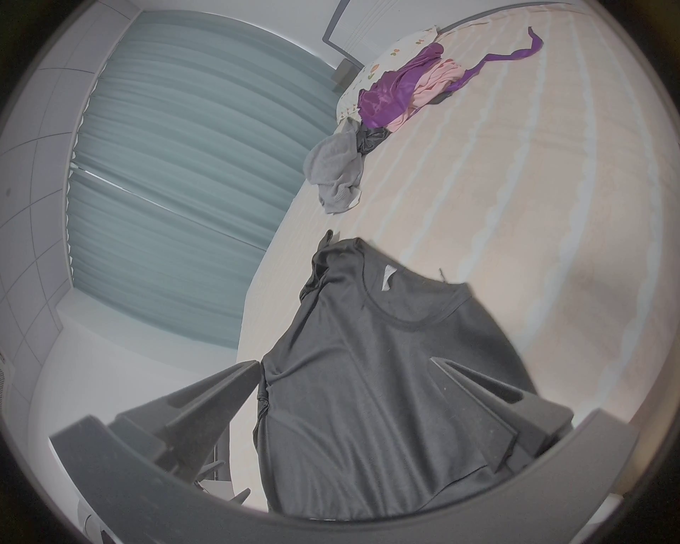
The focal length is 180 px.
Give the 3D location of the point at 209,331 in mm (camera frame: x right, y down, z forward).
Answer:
(-1684, 770, 2013)

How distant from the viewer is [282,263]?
73.6 cm

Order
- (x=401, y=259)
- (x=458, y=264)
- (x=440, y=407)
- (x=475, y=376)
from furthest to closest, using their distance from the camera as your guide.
(x=401, y=259)
(x=458, y=264)
(x=440, y=407)
(x=475, y=376)

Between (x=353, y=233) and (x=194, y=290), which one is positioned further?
(x=194, y=290)

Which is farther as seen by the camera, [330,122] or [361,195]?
[330,122]

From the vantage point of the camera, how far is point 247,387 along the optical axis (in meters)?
0.07

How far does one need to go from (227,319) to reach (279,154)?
191.6 cm

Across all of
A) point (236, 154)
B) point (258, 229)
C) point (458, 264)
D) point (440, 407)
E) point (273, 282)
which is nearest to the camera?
point (440, 407)

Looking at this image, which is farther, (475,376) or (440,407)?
(440,407)

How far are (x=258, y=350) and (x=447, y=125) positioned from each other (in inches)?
31.61

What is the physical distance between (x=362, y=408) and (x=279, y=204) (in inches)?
64.24

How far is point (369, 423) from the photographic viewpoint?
0.538 ft

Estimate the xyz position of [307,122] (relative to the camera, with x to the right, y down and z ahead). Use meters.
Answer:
(-0.261, -1.221, 1.227)

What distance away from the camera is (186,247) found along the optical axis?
1.43 metres

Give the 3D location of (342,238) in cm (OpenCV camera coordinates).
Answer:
(0.6, -7.0, 37.3)

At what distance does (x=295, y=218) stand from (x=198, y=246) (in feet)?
4.20

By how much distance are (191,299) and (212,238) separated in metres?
0.83

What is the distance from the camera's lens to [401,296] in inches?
8.03

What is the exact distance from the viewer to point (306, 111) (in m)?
1.18

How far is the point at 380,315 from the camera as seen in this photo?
0.713 feet

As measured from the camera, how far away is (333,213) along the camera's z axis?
1.510 feet

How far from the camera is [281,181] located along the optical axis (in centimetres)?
141.8

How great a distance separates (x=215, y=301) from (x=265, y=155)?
162.6 cm
